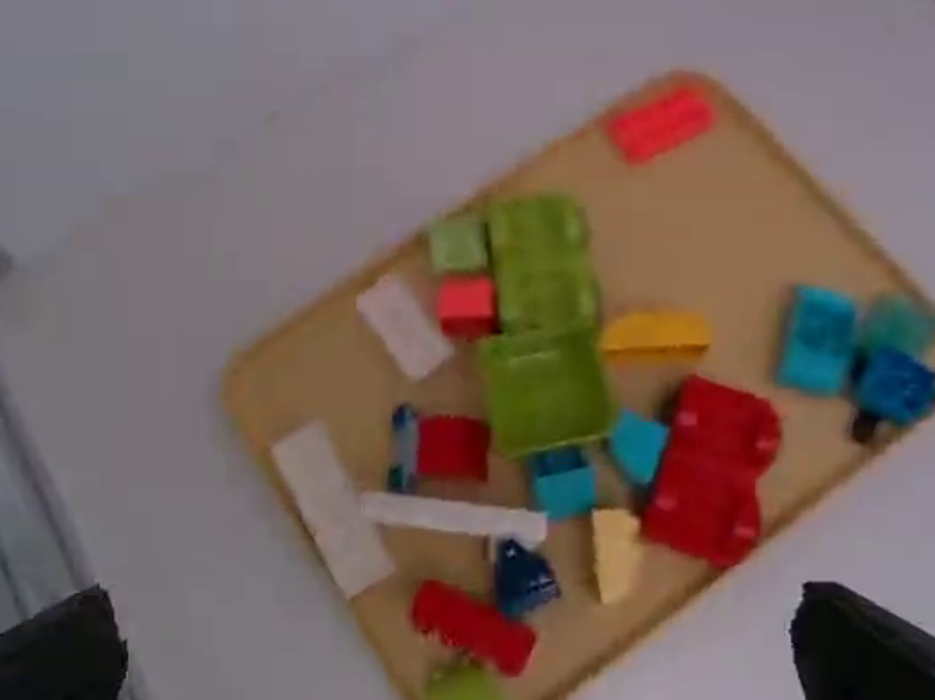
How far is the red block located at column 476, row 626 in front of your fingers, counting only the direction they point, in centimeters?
19.1 centimeters
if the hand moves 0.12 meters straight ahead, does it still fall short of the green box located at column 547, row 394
yes
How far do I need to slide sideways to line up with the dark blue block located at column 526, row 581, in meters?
right 0.035 meters
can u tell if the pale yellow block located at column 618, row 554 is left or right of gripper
right
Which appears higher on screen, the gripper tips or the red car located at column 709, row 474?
the red car located at column 709, row 474
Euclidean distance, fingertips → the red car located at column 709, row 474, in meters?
0.312 meters
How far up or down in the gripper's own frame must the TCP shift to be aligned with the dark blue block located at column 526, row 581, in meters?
down 0.182 meters
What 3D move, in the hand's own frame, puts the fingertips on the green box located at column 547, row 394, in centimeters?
right 4.9 centimeters, down 10.7 centimeters and forward 26.8 centimeters
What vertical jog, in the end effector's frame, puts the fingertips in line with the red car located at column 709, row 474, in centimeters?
down 14.2 centimeters
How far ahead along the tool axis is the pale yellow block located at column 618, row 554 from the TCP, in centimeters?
21.3 centimeters
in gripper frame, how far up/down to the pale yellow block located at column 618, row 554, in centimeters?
down 17.2 centimeters
